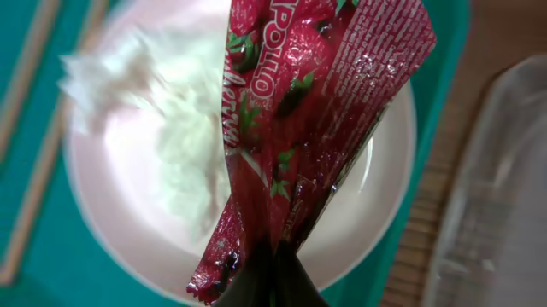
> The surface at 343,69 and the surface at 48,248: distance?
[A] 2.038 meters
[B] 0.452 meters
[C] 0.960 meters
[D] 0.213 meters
[D]
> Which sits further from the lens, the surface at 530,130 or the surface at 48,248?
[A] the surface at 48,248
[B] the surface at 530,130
[A]
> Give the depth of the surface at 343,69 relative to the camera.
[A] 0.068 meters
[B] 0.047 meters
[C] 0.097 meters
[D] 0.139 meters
[C]
